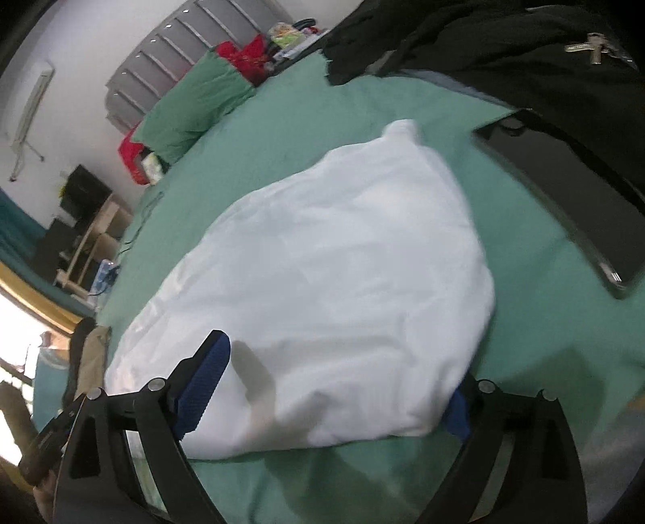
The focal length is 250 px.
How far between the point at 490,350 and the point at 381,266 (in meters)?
0.072

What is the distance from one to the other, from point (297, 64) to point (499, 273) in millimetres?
1045

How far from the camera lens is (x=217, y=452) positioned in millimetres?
111

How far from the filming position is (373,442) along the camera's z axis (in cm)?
9.4

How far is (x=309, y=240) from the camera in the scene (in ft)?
0.554

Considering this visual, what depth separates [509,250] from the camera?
10.7cm

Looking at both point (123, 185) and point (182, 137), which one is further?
point (123, 185)

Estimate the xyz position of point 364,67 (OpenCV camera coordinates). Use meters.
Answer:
(0.068, -0.321, 0.300)

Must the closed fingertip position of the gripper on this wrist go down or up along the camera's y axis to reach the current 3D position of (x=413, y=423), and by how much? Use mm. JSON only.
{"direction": "down", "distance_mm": 26}

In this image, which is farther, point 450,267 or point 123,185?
point 123,185

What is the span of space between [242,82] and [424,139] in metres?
1.012

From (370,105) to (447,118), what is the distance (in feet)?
0.385

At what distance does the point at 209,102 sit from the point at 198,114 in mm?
74

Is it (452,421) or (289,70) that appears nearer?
(452,421)

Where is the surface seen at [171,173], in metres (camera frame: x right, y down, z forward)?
(-0.666, -0.415, 0.898)

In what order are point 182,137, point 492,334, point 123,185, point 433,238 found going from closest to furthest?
point 492,334 < point 433,238 < point 182,137 < point 123,185

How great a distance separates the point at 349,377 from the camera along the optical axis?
0.100 m

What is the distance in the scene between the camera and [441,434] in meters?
0.082

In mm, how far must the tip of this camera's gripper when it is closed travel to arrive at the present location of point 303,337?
12

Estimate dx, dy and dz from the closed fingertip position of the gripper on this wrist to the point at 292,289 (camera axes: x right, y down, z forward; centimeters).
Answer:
(-1.9, -2.3, 2.2)

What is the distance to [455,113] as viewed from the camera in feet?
0.581

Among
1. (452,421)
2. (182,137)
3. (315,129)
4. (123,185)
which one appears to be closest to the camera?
(452,421)

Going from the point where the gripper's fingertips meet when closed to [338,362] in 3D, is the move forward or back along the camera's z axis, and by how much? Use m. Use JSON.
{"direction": "back", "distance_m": 0.022}

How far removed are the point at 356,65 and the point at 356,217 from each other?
1.102ft

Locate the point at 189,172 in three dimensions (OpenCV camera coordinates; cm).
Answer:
(-40.2, -28.8, 63.7)

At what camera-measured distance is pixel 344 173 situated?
7.46 inches

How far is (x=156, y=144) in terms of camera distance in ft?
3.051
